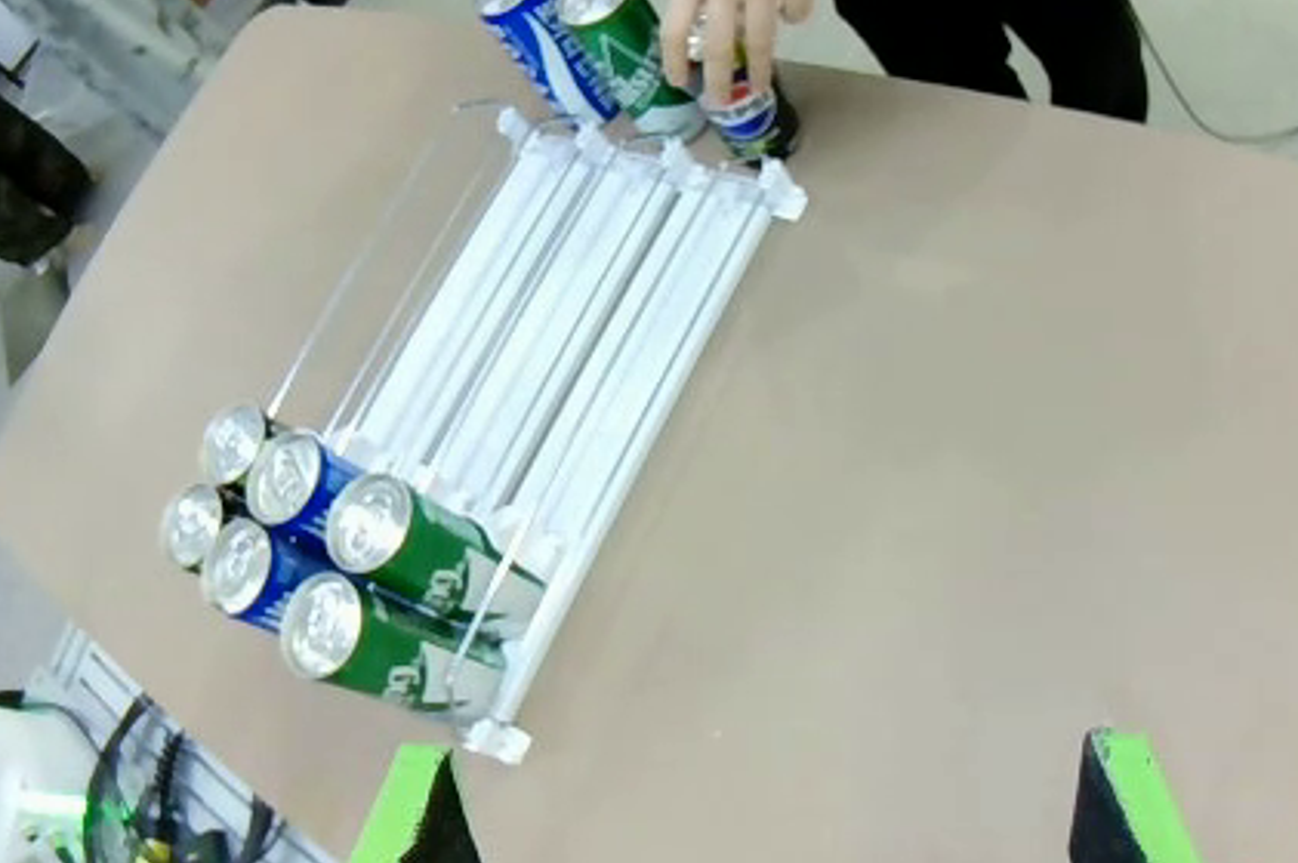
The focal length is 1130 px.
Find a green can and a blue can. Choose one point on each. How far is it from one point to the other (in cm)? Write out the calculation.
Green can: at (396, 537), depth ≈ 50.5 cm
Blue can: at (251, 574), depth ≈ 52.8 cm
Gap in the image plane ≈ 9.5 cm
Depth gap = 52.8 − 50.5 = 2.3 cm
Straight-line distance = √(gap in the image plane² + depth gap²) = √(9.5² + 2.3²) = 9.8 cm
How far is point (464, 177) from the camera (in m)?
0.797
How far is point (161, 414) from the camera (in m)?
0.819
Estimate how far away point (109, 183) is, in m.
2.497
